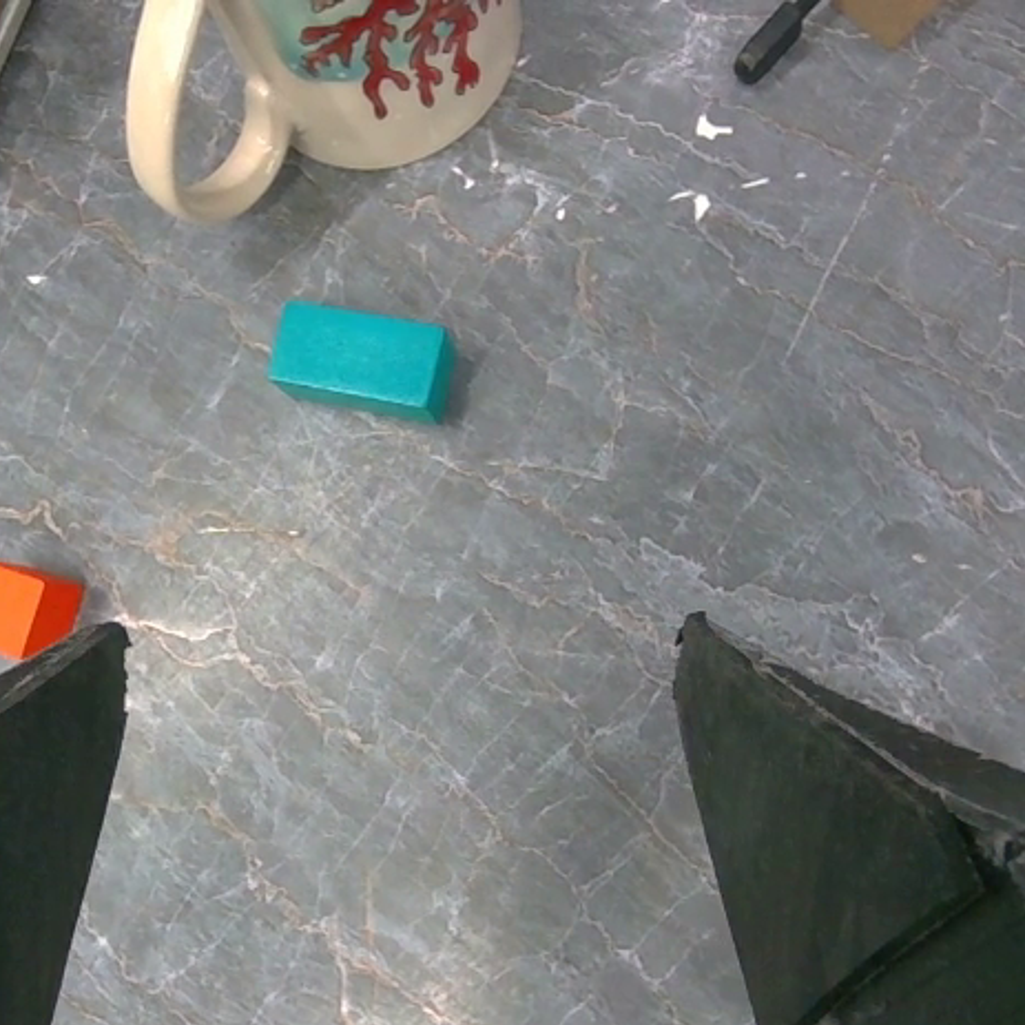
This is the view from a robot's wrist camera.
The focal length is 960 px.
Switching this landscape shot to portrait by rotating it 90 degrees to the left, is the mug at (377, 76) above or below the orange block at (18, 607)?

above

If the mug were pushed straight away from the orange block at (18, 607), which way would it move from the camera's view, left or right?

right

If you cut the picture in two and binned the half with the teal block at (353, 359), which half, right or left, did you bin?

left

For a loop over y counting up from 0 in top-left-origin pixel coordinates, which is reached first, the mug or the teal block at (353, 359)?

the mug

